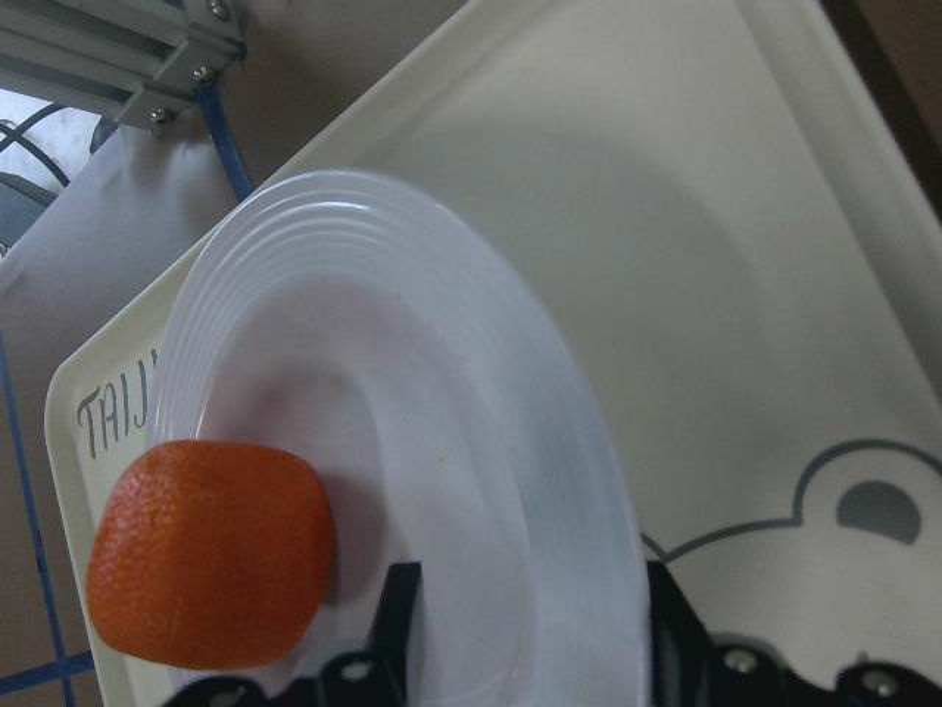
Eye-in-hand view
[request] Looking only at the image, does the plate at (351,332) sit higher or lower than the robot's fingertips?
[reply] In the image, the plate at (351,332) appears higher than the robot's fingertips.
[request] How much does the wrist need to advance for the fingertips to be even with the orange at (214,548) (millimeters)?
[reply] Close to 37 millimeters.
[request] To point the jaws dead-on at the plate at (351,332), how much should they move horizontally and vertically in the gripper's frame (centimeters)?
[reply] Move 5.2 centimeters left and 5.7 centimeters up.
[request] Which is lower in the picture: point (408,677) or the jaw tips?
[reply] Point (408,677) is lower in the picture.
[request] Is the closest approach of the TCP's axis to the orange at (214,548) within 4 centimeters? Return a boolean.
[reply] False
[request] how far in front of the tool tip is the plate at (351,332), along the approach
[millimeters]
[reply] The plate at (351,332): 67 millimeters.
